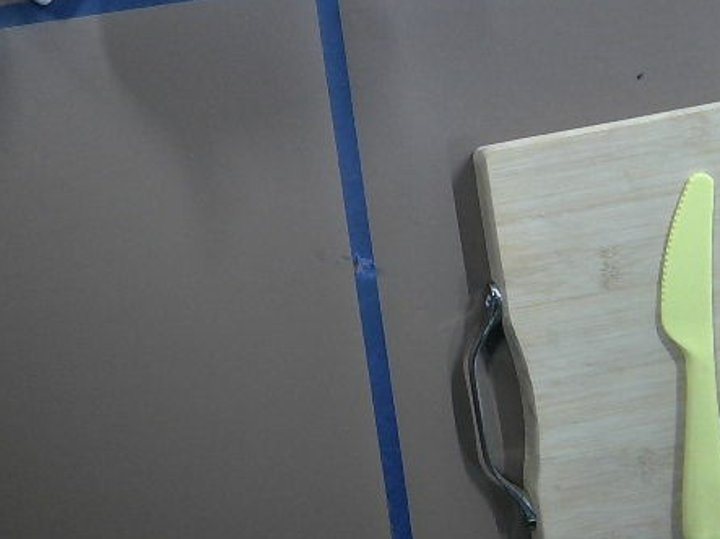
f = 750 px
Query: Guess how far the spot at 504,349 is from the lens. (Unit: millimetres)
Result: 363
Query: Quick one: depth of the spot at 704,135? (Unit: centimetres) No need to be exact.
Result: 35
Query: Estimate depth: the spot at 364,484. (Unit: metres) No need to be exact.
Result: 0.36
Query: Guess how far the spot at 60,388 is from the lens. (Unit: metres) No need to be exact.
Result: 0.34
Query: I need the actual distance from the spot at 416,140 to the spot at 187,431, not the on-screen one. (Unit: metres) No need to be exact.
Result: 0.17
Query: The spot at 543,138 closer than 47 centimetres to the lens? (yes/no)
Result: yes
